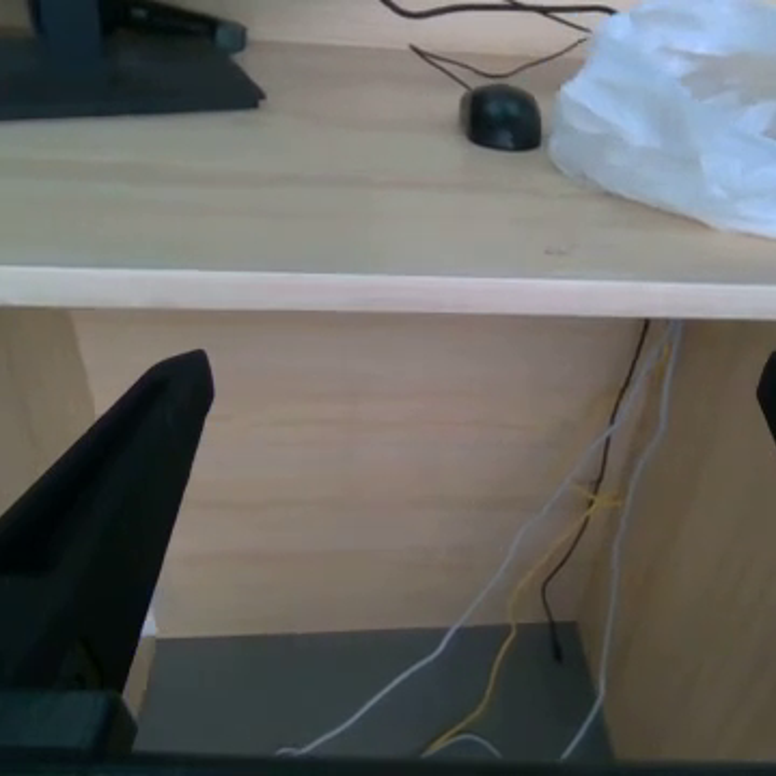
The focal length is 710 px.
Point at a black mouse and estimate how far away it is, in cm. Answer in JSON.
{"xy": [499, 108], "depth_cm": 47.7}
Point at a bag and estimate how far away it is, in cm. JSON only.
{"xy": [768, 147], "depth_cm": 31.3}
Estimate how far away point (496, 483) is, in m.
1.052
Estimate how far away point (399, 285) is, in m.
0.313
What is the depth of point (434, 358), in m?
0.900
